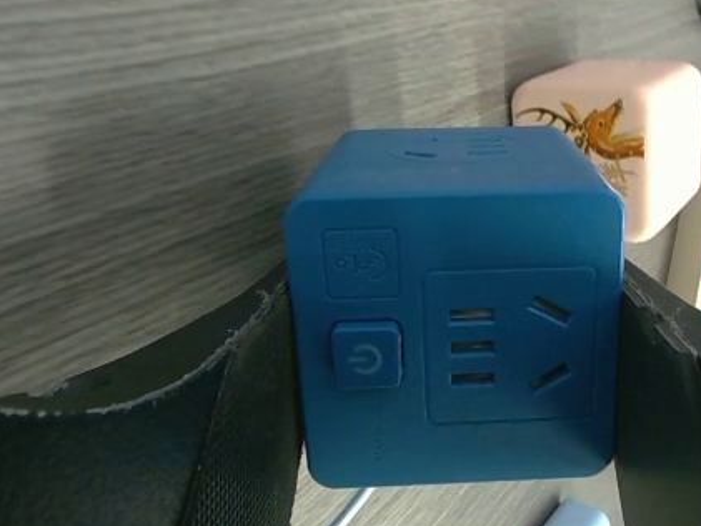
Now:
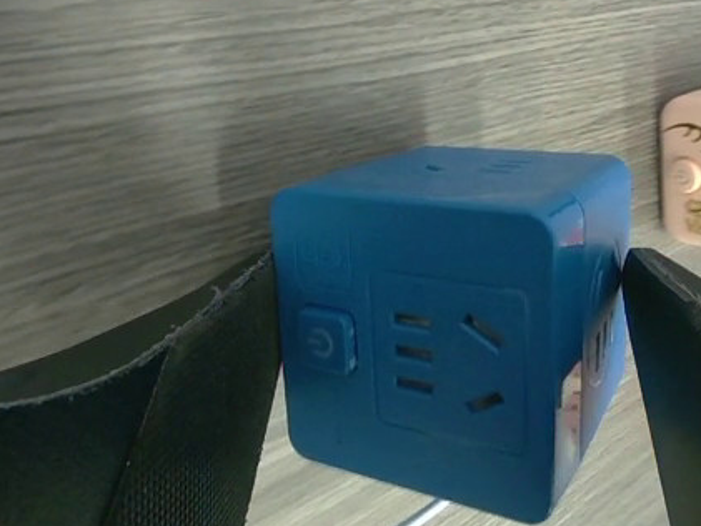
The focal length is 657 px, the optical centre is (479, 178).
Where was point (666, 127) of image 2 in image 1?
[518, 112]
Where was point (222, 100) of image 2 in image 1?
[18, 105]
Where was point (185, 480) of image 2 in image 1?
on the gripper
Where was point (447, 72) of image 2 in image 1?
[296, 62]
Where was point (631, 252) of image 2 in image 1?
on the gripper
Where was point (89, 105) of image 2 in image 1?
out of view
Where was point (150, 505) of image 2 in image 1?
on the gripper
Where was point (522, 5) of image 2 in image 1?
out of view
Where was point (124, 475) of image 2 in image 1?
on the gripper
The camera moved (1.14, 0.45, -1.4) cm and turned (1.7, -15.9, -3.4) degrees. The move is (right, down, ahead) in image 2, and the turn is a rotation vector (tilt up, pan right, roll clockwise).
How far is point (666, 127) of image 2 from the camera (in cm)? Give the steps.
In image 1: (518, 112)
Lens distortion: small
With the camera's turn undone = (518, 112) rotated by (-1.7, 15.9, 3.4) degrees = (712, 137)
Disparity in x = 712 - 666 = 46 px
Pixels from centre = 712 - 479 = 233 px
Depth = (focal length · move right - pixels from centre · move ahead) / disparity = (657 · 1.14 - 233 · (-1.4)) / 46 = (748.98 - (-326.2)) / 46 = 1075.18 / 46 = 23.4 cm
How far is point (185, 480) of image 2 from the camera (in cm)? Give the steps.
In image 1: it moves with the camera, so can't triangulate
Estimated depth ≈ 8.9 cm
